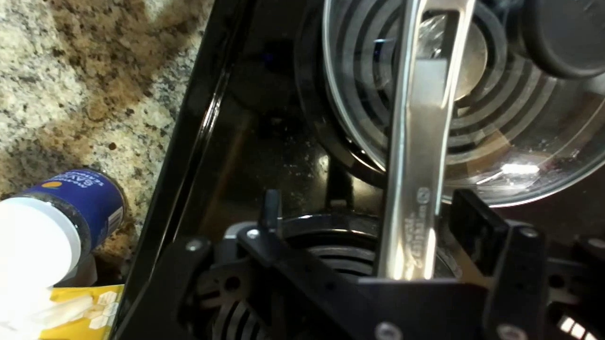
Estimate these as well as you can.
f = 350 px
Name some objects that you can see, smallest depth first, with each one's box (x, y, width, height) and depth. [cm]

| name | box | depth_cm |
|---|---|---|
| glass pot lid | [322, 0, 283, 206] | 22.9 |
| blue seasoning bottle | [0, 169, 125, 118] | 23.0 |
| black stove | [118, 0, 487, 339] | 23.6 |
| yellow packet | [40, 285, 84, 55] | 29.9 |

